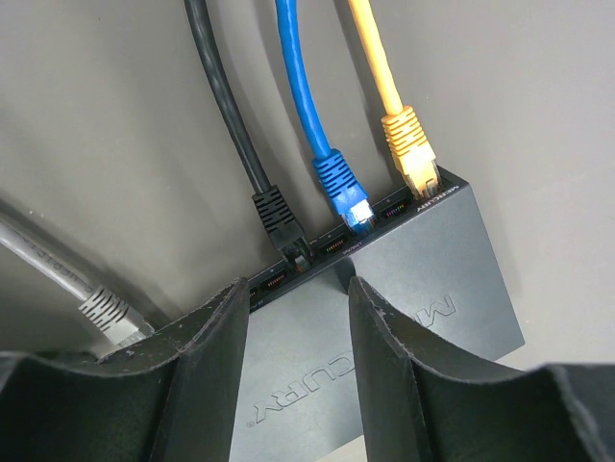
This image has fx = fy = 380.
Is the separation between the point at (7, 197) and the camera under 6 cm? Write 1 for yes and 0 for no.
=> 0
what depth is the point at (97, 275) at
Report lengths in centimeters. A rough figure will do.
=> ~16 cm
How far is the point at (99, 29) from me, looking through this camera in centimeters? A rough figure will do.
=> ~12 cm
Compare the depth of the point at (231, 53) and the point at (516, 355). Which is farther?
=> the point at (516, 355)
